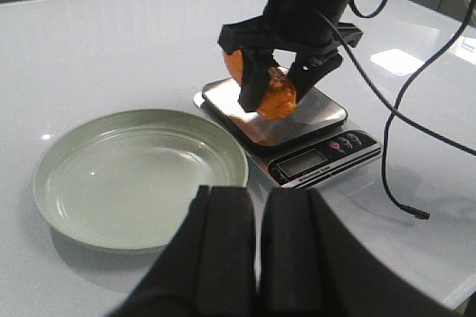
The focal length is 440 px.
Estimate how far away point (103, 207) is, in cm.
40.7
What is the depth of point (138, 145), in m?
0.485
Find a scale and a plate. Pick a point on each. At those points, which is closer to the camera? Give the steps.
Scale: at (304, 148), depth ≈ 48.0 cm
Plate: at (117, 182), depth ≈ 43.6 cm
Depths: 43.6 < 48.0
Closer to the camera: plate
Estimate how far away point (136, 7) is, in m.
0.823
